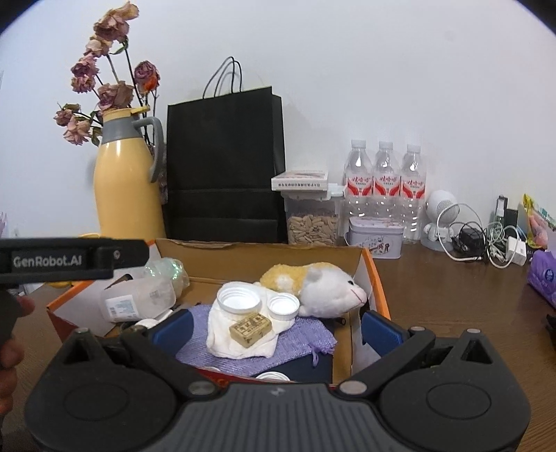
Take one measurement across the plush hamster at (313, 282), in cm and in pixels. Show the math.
Physical span ≈ 4.9 cm
Opposite edges: (313, 264), (313, 316)
Apparent span = 316 − 264 = 52 px
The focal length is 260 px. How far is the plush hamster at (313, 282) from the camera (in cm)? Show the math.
Depth = focal length × physical span / apparent span = 260 × 4.9 / 52 = 24.5 cm
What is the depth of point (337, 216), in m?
0.472
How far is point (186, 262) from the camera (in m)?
0.390
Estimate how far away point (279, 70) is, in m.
0.494
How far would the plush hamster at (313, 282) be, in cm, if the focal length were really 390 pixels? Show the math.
Depth = focal length × physical span / apparent span = 390 × 4.9 / 52 = 36.8 cm
